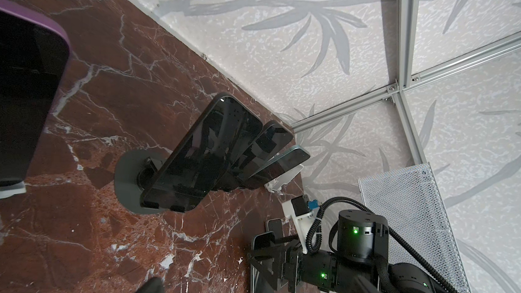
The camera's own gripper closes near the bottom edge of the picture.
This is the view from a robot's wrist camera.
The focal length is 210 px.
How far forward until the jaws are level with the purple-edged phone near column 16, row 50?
0.054 metres in the pointing direction.
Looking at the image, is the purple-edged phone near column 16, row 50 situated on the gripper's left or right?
Left for the purple-edged phone near column 16, row 50.
